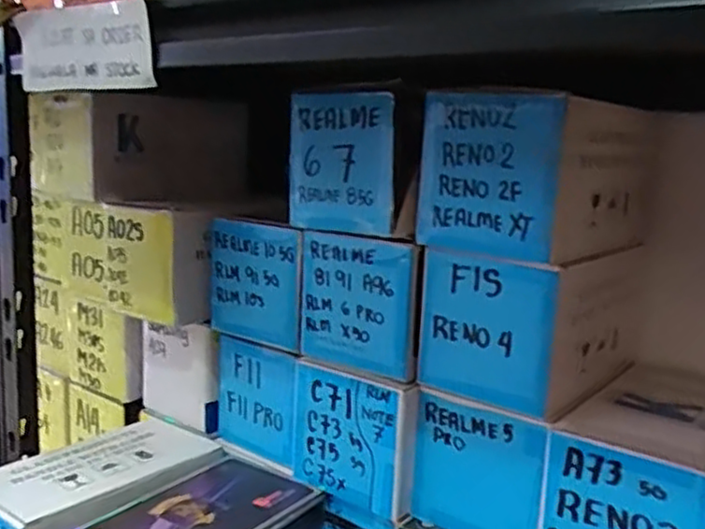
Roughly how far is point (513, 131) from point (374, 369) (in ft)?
0.612

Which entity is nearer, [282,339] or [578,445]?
[578,445]

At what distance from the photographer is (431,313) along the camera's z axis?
46.3 cm

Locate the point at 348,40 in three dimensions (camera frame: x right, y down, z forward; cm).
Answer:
(-0.2, -10.5, 32.8)

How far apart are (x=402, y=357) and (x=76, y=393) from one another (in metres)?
0.410

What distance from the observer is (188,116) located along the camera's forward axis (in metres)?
0.657

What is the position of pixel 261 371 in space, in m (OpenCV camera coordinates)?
(-0.074, 0.087, 0.567)

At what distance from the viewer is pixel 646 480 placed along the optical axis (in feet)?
1.261

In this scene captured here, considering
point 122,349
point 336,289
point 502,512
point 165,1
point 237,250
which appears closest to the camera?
point 165,1

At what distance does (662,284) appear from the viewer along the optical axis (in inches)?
20.41

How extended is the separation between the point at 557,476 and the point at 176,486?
0.270 meters

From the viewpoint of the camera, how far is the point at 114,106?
1.971ft

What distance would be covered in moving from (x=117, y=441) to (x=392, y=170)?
328mm

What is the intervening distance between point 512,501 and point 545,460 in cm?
4.1

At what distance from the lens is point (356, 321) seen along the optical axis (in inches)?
19.47

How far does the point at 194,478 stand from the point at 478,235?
0.284 meters

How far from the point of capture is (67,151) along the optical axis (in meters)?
0.641

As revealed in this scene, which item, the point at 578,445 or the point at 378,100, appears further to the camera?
the point at 378,100

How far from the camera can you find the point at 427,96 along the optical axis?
0.440 meters

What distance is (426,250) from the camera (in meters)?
0.456

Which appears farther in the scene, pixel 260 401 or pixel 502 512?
pixel 260 401

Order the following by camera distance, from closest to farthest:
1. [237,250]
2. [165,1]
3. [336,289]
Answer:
[165,1]
[336,289]
[237,250]

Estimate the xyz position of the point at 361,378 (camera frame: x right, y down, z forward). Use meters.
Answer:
(0.006, 0.080, 0.489)
